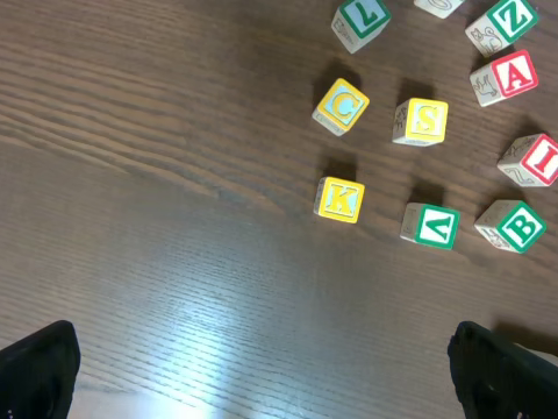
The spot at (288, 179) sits 32 cm from the camera.
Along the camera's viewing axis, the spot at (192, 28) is 31 cm out.
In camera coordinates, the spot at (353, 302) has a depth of 32 cm.
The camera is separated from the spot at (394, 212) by 32 cm.
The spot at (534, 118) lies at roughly 32 cm from the camera.
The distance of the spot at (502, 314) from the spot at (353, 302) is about 13 cm.
